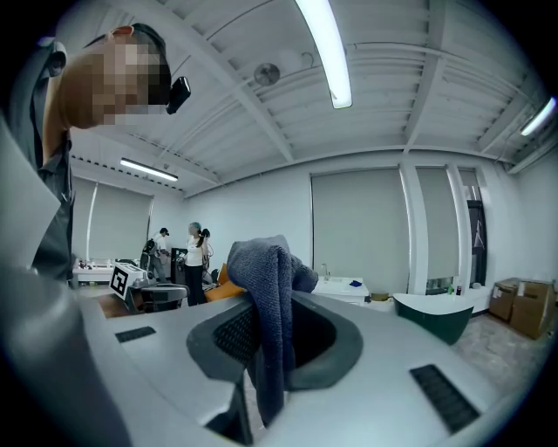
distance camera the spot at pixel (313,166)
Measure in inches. 83.7 in
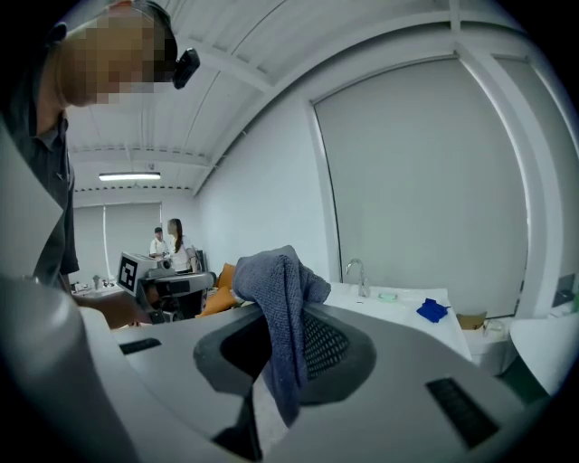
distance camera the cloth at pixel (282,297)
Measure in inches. 3.7 in
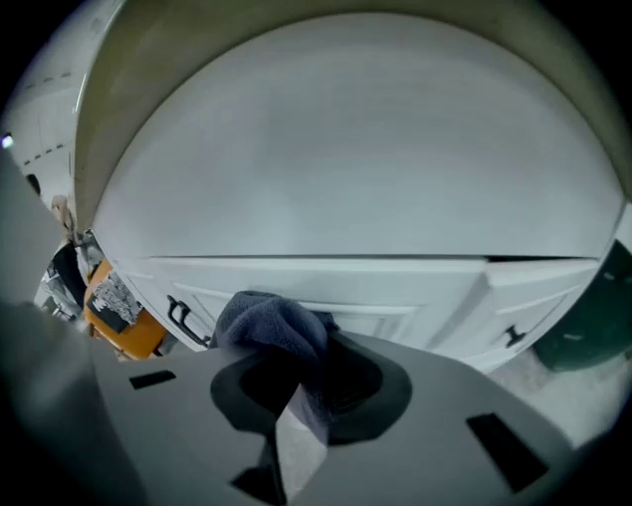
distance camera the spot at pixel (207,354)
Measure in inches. 2.4 in
